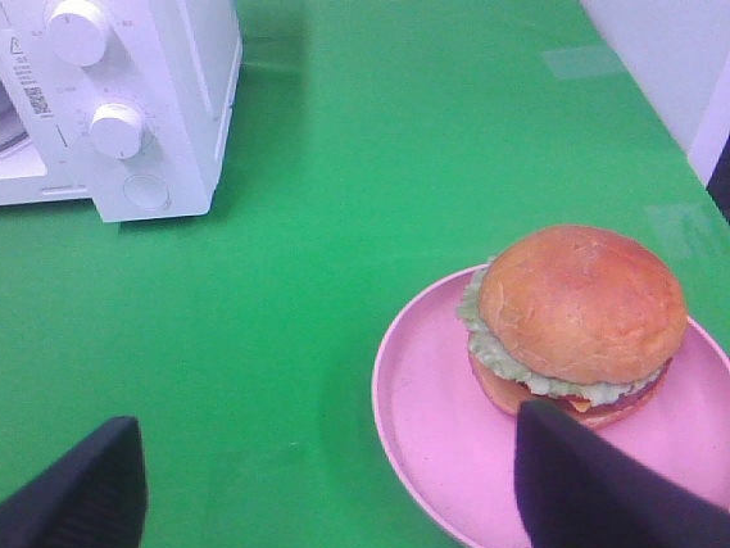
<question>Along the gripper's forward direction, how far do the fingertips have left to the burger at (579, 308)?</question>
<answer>20.2 centimetres</answer>
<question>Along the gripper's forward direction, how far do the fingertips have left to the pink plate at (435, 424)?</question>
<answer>23.8 centimetres</answer>
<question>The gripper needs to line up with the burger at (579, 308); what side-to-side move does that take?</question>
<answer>right: 13.8 centimetres</answer>
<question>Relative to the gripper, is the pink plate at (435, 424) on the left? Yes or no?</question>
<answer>no</answer>
